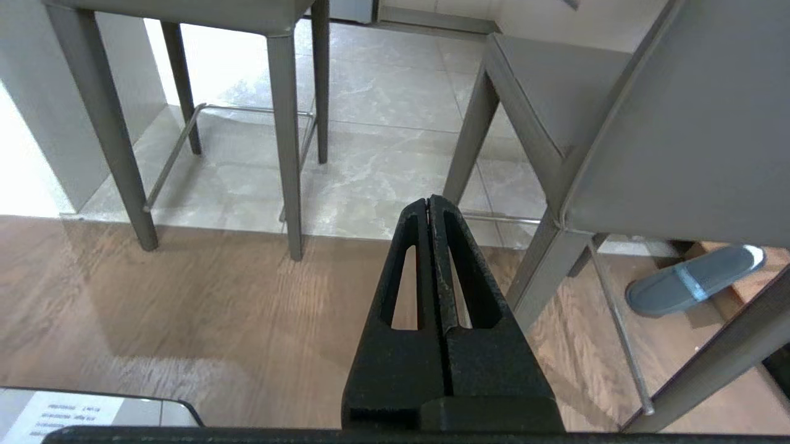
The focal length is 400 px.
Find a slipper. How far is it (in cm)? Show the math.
Pixel: (692, 280)
Edge pixels: (689, 259), (704, 300)
Apparent size = √((704 - 689)² + (300 - 259)²) = 44 px
True size ≈ 10.4 cm
Distance = focal length · true size / apparent size = 400 · 10.4 / 44 = 94.5 cm
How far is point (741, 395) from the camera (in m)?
0.89
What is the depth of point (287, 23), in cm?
62.9
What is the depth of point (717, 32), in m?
0.26
